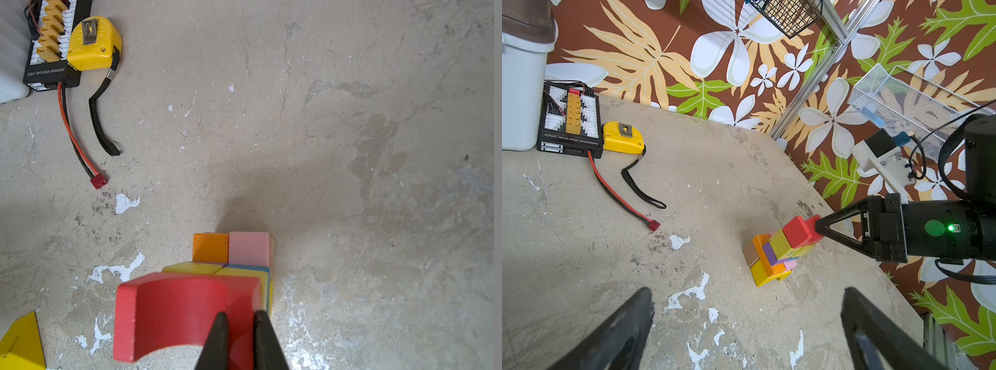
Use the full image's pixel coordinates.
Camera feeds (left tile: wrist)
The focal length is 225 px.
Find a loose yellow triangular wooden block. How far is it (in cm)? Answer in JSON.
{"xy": [16, 347], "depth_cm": 21.7}
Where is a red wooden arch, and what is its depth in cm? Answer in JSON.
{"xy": [169, 311], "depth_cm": 10.5}
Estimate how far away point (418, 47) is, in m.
0.21
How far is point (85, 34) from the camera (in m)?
0.26
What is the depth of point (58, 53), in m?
0.28
